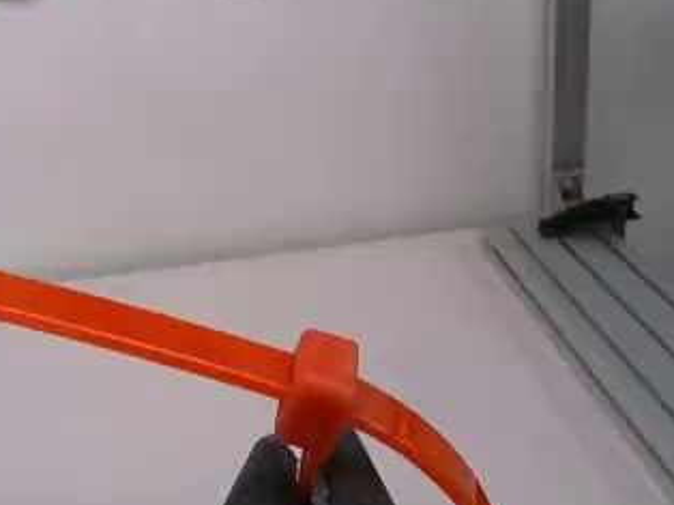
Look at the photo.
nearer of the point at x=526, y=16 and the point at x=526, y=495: The point at x=526, y=495.
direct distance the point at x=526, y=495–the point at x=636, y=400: 12 cm.
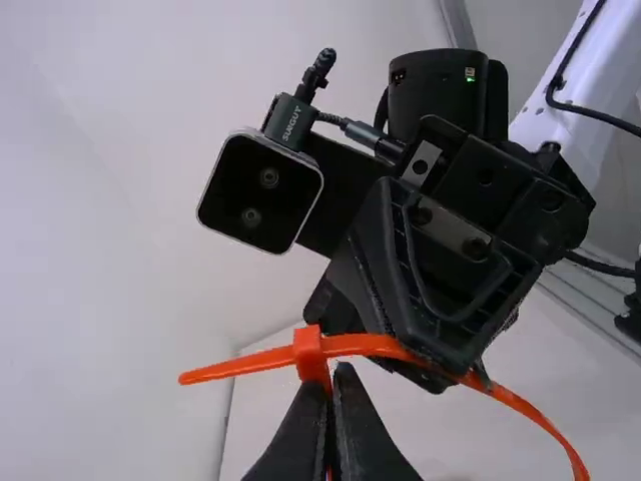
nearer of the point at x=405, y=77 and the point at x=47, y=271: The point at x=405, y=77.
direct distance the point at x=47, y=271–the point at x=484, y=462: 66 cm.
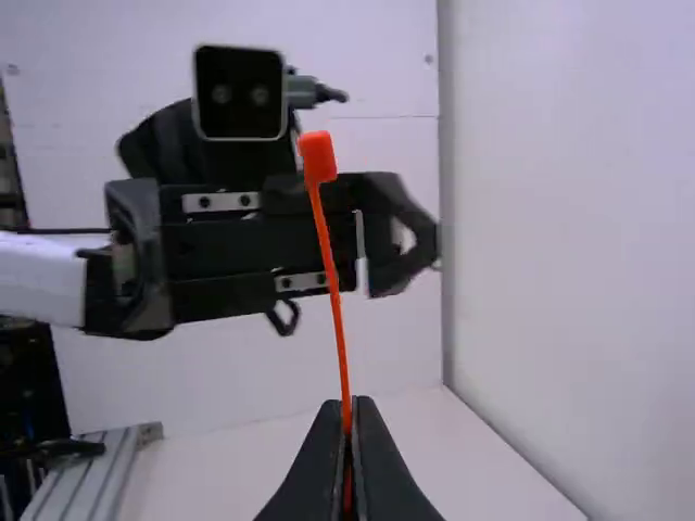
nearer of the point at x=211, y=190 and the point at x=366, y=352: The point at x=211, y=190.
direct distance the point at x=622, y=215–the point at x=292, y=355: 64 cm.
